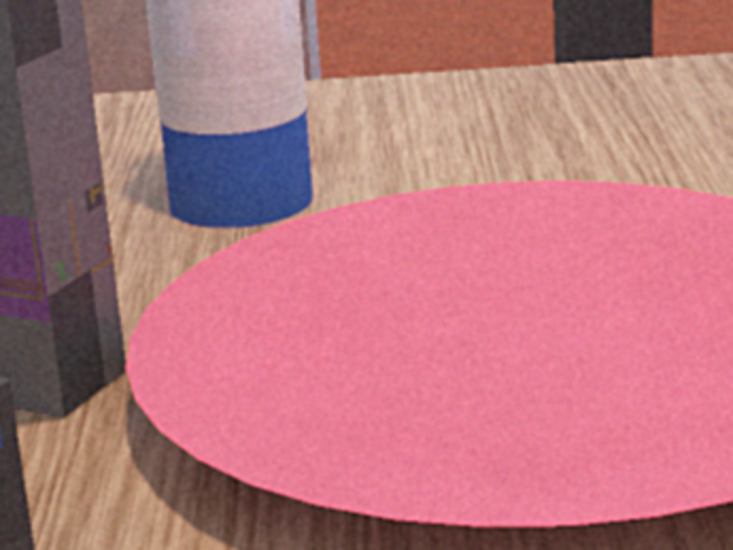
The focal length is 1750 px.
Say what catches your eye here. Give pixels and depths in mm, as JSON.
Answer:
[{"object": "plate", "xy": [536, 353], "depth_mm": 568}]

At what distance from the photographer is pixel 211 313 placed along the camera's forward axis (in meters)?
0.586

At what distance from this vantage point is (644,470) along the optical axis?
0.489 metres

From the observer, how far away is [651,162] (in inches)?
29.23

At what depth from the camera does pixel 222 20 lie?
2.192 ft

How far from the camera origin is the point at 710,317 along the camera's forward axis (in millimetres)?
584

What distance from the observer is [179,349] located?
22.00 inches

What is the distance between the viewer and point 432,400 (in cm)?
54.2
